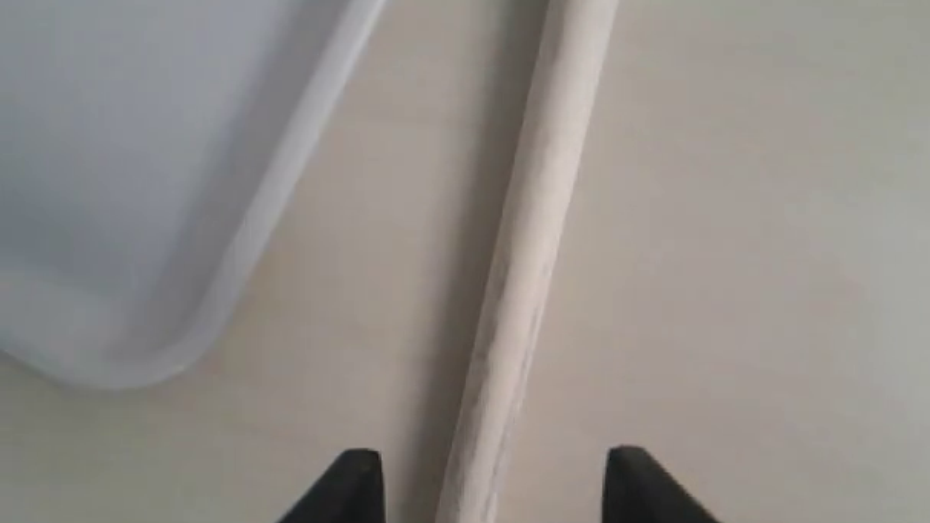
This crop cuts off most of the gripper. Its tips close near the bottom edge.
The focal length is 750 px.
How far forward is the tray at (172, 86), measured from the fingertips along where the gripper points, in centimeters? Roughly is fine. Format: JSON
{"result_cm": 7}

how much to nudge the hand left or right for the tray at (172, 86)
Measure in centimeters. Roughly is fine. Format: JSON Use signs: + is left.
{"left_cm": 7}

